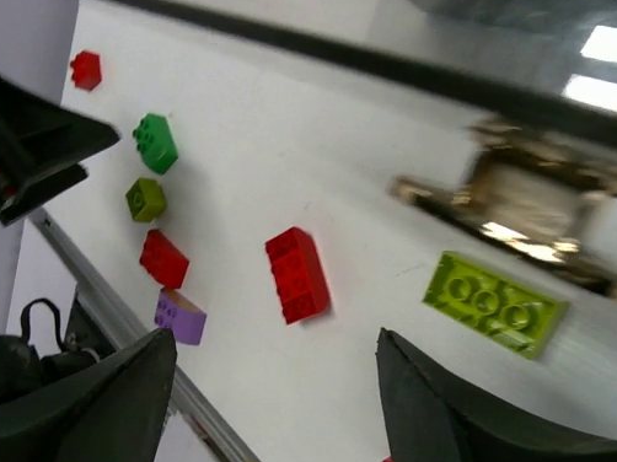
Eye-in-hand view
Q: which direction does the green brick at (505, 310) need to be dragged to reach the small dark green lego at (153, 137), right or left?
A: Left.
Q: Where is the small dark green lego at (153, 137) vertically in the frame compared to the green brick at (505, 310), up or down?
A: Up.
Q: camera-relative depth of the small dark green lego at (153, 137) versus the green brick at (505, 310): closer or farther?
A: Farther.
